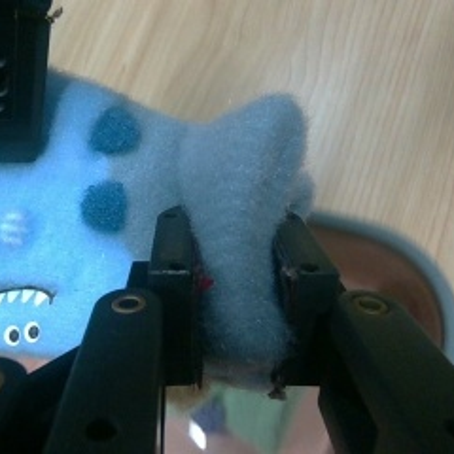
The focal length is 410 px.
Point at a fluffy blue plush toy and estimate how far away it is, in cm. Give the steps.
Position in the image: (40, 226)
Opposite edges: (31, 354), (89, 85)
Apparent span = sqrt((89 - 31)**2 + (354 - 85)**2) = 275 px
Real span ~ 6.7 cm
Depth = focal length * real span / apparent span = 410 * 6.7 / 275 = 10.0 cm
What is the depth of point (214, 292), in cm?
8.4
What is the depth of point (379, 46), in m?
0.262
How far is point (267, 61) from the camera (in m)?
0.298
